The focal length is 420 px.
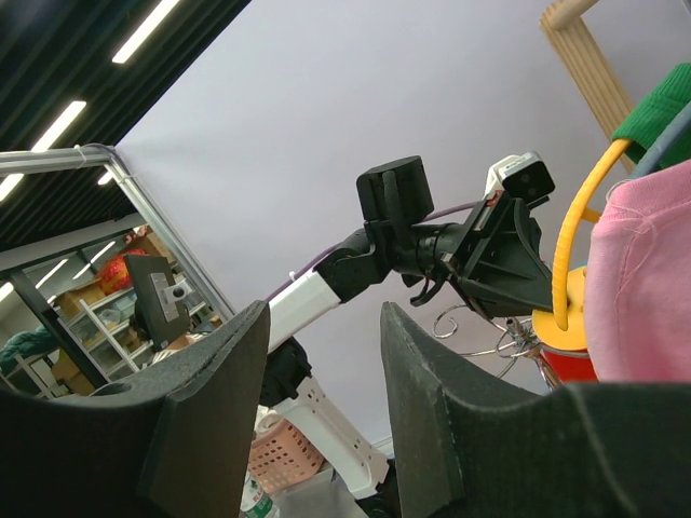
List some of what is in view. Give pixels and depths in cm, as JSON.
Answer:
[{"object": "ceiling", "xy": [43, 43], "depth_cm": 220.8}]

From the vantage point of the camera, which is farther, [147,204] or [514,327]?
[147,204]

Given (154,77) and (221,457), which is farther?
(154,77)

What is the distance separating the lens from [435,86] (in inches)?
29.68

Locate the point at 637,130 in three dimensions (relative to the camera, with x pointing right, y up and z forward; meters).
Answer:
(0.147, 0.063, 0.207)

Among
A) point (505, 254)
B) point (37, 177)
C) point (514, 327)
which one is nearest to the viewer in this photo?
point (505, 254)

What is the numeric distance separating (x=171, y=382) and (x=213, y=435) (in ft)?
0.06

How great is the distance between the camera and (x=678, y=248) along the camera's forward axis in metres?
0.20

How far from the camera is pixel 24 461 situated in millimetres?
40

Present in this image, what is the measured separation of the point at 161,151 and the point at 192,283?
0.31 m

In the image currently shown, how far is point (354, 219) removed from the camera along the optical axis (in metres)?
0.86

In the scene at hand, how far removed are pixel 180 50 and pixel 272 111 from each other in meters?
2.81

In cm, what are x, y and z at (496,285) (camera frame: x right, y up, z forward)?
(12.7, -2.4, 34.6)

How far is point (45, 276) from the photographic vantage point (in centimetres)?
418.9

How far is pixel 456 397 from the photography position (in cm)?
6.7

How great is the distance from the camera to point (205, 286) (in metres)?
0.98

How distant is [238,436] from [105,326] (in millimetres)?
4639

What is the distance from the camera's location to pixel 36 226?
406.8 cm
